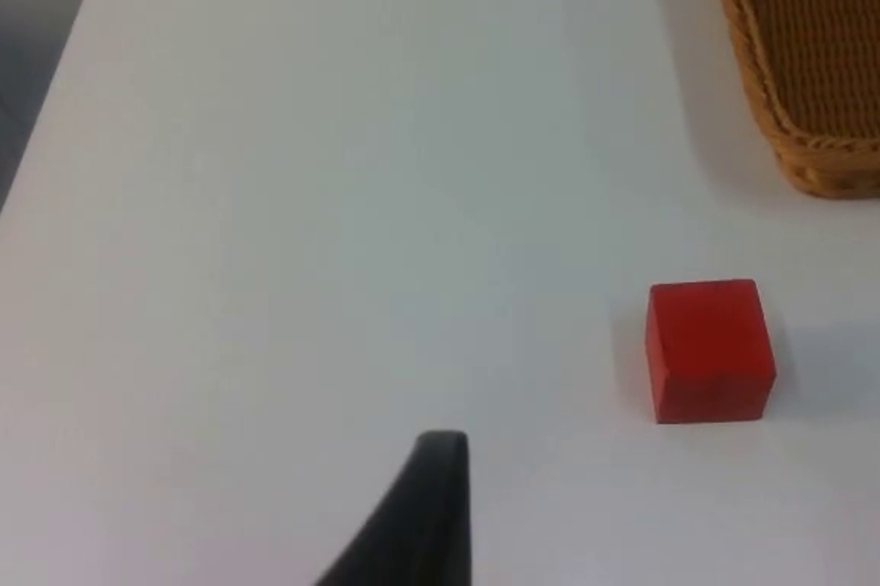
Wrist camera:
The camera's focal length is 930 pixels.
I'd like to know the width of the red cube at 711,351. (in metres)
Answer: 0.057 m
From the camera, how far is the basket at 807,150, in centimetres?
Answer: 45.9 cm
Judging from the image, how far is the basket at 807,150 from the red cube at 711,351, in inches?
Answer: 4.7 in
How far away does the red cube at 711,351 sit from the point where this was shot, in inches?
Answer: 16.1 in
